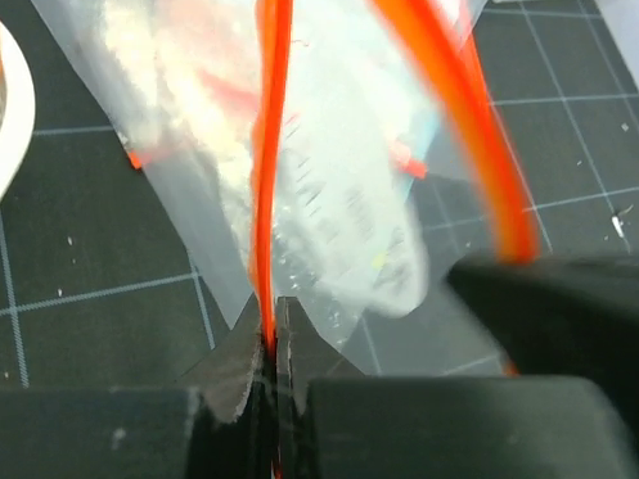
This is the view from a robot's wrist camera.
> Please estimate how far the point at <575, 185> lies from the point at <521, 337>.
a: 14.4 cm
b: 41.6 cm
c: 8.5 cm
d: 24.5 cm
b: 41.6 cm
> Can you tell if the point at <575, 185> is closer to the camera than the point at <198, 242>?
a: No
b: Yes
a: No
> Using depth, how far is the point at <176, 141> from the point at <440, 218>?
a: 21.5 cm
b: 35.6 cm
a: 21.5 cm
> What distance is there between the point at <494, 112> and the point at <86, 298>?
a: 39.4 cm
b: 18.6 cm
a: 39.4 cm
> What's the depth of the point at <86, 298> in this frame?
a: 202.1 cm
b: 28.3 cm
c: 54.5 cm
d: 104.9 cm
b: 28.3 cm
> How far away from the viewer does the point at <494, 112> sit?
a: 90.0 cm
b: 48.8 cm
b: 48.8 cm
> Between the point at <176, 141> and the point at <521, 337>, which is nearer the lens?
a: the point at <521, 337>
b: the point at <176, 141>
a: the point at <521, 337>
